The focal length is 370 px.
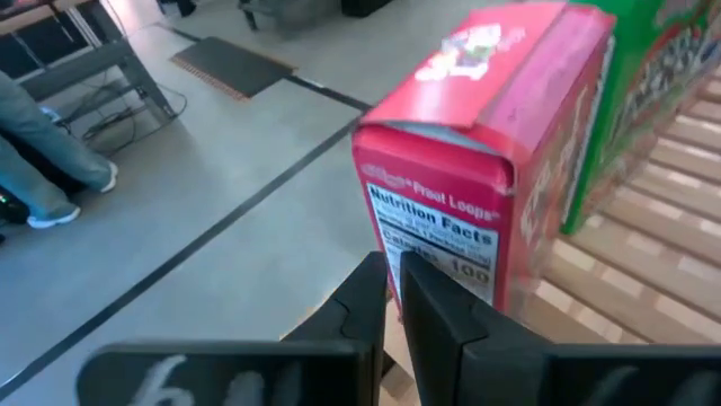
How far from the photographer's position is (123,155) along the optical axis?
239.8 cm

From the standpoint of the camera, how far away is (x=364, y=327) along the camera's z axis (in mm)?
62

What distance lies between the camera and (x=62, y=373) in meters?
1.368

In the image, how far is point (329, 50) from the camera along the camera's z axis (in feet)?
9.087

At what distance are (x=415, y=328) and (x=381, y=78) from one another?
240.8 centimetres

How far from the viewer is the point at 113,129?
105.28 inches

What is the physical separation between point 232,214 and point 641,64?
5.954 feet

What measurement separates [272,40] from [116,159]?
1.599 m

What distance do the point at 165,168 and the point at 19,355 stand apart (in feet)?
3.671

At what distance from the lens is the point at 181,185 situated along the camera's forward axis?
80.26 inches

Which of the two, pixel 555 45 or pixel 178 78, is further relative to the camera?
pixel 178 78

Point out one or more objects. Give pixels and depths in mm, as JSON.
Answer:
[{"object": "red box", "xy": [484, 169], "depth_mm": 75}]

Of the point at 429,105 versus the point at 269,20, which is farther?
the point at 269,20

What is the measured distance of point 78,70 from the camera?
2.330 m

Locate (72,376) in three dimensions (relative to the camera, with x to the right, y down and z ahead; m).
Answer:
(-1.086, 0.636, 1.350)

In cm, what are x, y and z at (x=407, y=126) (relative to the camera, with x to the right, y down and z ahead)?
(1.0, -1.8, 8.2)

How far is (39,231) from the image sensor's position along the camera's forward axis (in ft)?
6.592
